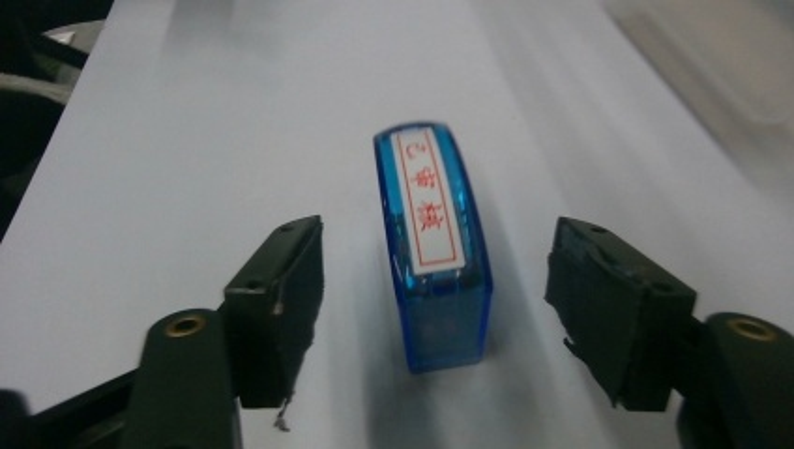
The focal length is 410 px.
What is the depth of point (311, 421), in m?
0.116
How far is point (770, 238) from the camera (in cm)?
13.2
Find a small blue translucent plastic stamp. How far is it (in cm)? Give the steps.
Pixel: (431, 219)
Endpoints: (390, 252), (482, 236)
Apparent size = √((482 − 390)² + (252 − 236)²) = 93 px
True size ≈ 1.8 cm
Distance from the camera = focal length × true size / apparent size = 410 × 1.8 / 93 = 7.9 cm
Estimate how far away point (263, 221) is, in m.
0.157
